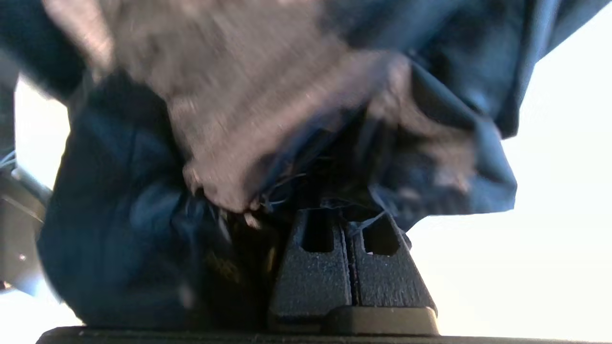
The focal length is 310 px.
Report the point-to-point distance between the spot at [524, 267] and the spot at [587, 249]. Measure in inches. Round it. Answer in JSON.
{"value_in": 2}

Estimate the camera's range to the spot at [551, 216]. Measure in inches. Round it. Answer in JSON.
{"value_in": 10}

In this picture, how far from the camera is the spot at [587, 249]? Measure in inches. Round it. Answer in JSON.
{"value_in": 10}

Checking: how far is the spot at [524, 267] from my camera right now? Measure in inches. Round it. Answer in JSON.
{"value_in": 11}

